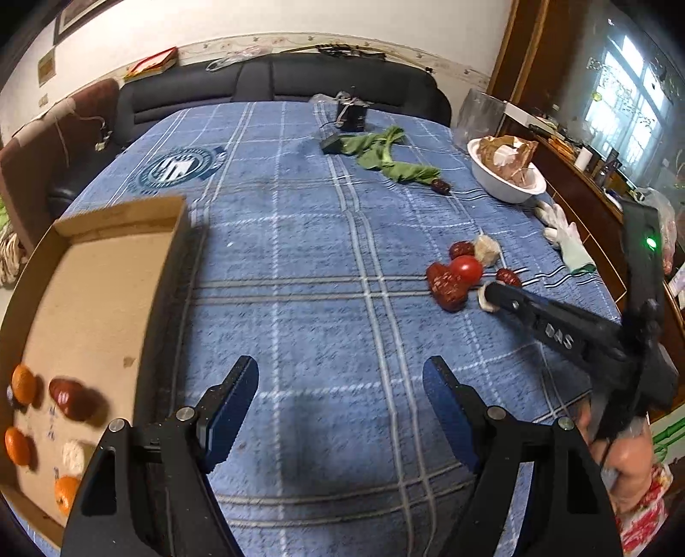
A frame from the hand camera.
Q1. Figure out the depth difference between the surface at (245,133) and the closer surface at (189,451)
Answer in a sentence.
A1. Along the optical axis, the surface at (245,133) lies beyond the surface at (189,451) by 31.7 centimetres.

Q2. The surface at (427,164) further away than the surface at (388,259)?
A2. yes

Q3. If I'm looking through this camera, how far away is the surface at (369,357)? Answer in a sentence.
A3. The surface at (369,357) is at a depth of 17.4 centimetres.

Q4. For this photo, is the surface at (394,93) or the surface at (139,234) closer to the camera? Answer in a sentence.
A4. The nearer to the camera, of the surface at (394,93) and the surface at (139,234), is the surface at (139,234).

Q5. Distance from the surface at (388,259) to the surface at (245,133)? Answer in a sentence.
A5. Going straight from the surface at (245,133) to the surface at (388,259) covers 34.4 centimetres.

Q6. Estimate how far the surface at (369,357) lies from the surface at (189,451) in the physical scene. Answer in a sentence.
A6. The actual distance between the surface at (189,451) and the surface at (369,357) is close to 13.4 centimetres.

